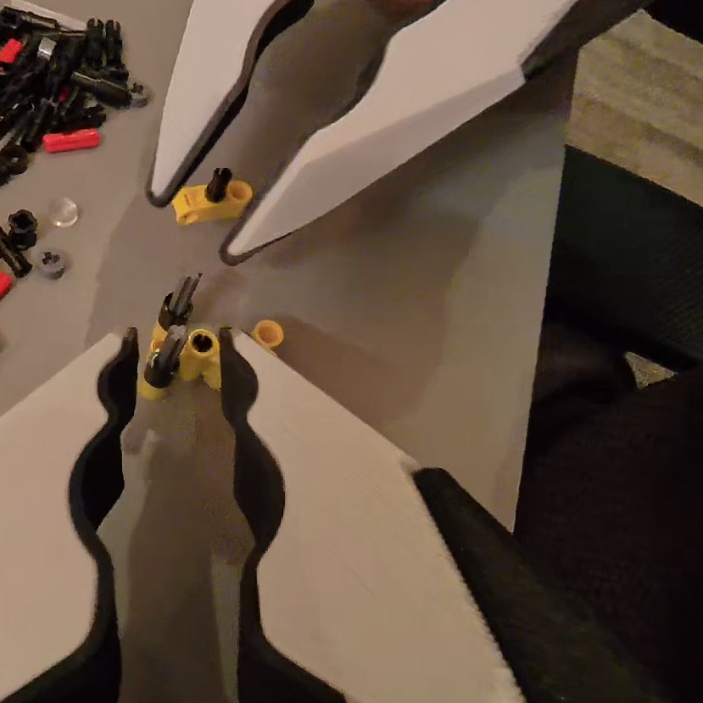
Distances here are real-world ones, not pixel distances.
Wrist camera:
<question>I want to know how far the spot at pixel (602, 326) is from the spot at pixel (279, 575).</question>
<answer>30.6 centimeters.</answer>
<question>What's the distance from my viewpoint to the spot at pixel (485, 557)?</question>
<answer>8.6 centimeters.</answer>
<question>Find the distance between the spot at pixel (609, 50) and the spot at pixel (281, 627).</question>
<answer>189.2 centimeters.</answer>
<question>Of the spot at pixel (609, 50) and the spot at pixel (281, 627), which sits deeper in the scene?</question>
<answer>The spot at pixel (609, 50).</answer>
